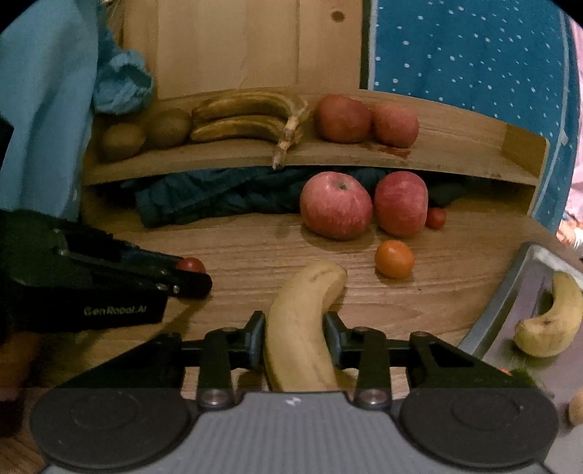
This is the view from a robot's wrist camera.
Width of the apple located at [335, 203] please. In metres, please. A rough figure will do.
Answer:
About 0.07 metres.
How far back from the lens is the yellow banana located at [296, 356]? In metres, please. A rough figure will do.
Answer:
About 0.11 metres.
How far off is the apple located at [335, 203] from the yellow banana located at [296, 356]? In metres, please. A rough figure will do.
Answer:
About 0.15 metres.
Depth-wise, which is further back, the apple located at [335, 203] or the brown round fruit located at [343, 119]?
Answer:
The brown round fruit.
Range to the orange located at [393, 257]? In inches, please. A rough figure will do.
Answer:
About 8 inches.
